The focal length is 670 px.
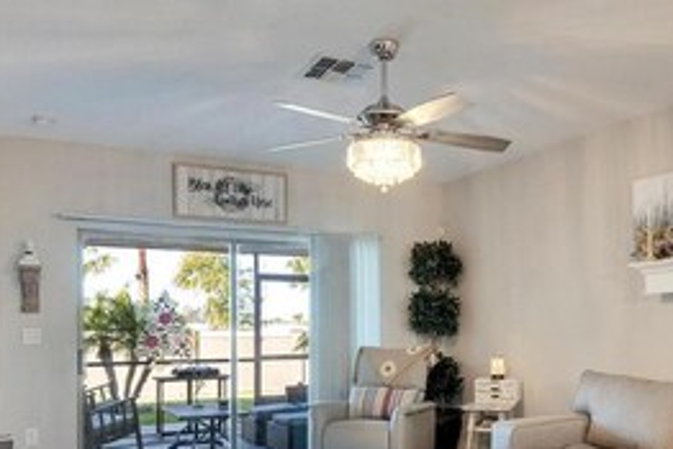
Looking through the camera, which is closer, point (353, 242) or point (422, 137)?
point (422, 137)

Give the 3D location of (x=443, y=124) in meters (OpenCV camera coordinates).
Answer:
(0.78, -0.67, 4.78)

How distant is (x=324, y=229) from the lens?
20.0 feet

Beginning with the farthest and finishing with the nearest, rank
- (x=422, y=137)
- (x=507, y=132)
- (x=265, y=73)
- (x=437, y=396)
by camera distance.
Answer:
(x=437, y=396), (x=507, y=132), (x=265, y=73), (x=422, y=137)

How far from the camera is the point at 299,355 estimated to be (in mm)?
6145

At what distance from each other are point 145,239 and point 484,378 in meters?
3.10

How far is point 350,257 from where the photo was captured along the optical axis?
630 cm

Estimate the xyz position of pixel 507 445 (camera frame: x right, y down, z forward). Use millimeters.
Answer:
(1070, 1377, 3899)

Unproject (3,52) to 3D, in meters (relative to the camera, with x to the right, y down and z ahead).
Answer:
(-1.64, -0.82, 3.72)

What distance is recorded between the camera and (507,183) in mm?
5724

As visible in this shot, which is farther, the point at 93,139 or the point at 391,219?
the point at 391,219

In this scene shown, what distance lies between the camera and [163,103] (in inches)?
177

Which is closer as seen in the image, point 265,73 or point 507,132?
point 265,73

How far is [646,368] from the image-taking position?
4227 mm

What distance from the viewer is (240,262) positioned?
6061mm

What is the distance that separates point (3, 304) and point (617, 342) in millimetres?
4458

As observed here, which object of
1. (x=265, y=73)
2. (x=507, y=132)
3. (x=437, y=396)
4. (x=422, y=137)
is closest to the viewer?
(x=422, y=137)

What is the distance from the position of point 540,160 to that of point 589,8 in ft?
8.09

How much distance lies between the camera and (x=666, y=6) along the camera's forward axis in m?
2.96

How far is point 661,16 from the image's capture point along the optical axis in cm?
306

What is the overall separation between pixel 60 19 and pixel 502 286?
387cm

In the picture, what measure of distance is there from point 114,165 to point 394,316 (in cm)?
271

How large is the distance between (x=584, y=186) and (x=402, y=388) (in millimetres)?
2138
